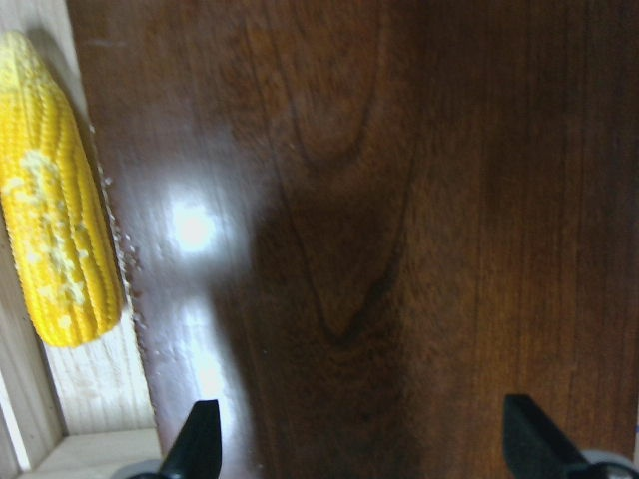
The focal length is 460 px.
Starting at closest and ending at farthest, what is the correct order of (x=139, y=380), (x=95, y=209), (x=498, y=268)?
(x=498, y=268) → (x=95, y=209) → (x=139, y=380)

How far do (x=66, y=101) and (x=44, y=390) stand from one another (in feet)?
0.66

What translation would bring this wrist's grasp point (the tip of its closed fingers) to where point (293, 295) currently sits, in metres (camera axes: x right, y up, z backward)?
(-0.027, 0.031, -0.066)

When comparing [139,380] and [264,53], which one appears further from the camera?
[139,380]

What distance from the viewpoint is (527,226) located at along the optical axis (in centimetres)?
22.4

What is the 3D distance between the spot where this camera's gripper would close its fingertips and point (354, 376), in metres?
0.08

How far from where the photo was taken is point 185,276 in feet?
0.72

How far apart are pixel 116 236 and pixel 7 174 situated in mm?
89

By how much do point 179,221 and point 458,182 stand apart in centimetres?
13.2

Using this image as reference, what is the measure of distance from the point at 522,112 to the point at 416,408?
0.16 m

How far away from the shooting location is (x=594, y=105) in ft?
0.70

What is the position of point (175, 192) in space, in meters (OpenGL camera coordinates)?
(-0.067, 0.023, -0.212)

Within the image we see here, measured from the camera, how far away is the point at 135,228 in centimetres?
21.4

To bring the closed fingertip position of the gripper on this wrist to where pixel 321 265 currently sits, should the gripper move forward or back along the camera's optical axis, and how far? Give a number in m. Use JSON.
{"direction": "forward", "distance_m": 0.064}

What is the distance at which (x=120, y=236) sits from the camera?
0.705 feet

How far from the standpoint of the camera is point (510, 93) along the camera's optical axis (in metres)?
0.21

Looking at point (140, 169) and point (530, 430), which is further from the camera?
point (140, 169)

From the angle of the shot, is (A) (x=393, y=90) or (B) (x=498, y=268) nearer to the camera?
(A) (x=393, y=90)

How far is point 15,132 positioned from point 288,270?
0.545ft

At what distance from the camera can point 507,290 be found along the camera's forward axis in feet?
0.76

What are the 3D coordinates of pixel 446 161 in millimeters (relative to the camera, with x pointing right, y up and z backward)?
(58, 37, -215)

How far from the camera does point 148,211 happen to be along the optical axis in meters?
0.21

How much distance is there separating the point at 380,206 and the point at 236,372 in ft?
0.36

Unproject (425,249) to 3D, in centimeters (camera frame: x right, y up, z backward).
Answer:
(5.0, -0.4, -22.5)

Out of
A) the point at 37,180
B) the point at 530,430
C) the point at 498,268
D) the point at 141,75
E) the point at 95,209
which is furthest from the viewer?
the point at 95,209

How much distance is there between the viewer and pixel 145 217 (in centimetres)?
21.3

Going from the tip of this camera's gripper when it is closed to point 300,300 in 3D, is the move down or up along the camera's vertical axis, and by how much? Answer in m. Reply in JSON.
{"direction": "up", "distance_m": 0.028}
